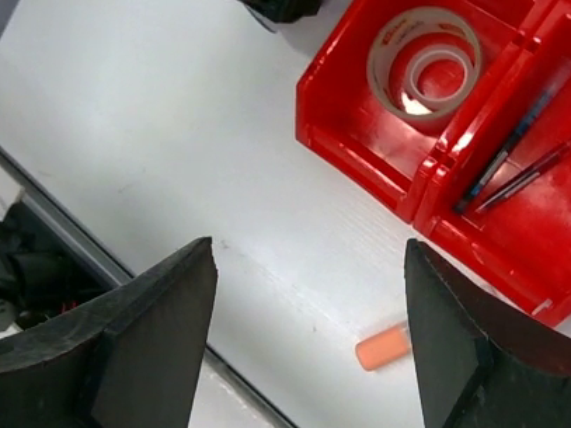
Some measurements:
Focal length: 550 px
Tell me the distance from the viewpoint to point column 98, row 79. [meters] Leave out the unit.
0.588
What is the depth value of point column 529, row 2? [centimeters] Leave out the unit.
33.5
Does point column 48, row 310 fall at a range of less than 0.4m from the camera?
no
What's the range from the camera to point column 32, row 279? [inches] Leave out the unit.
21.0
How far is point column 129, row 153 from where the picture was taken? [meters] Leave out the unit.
0.567
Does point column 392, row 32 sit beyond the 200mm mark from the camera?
yes
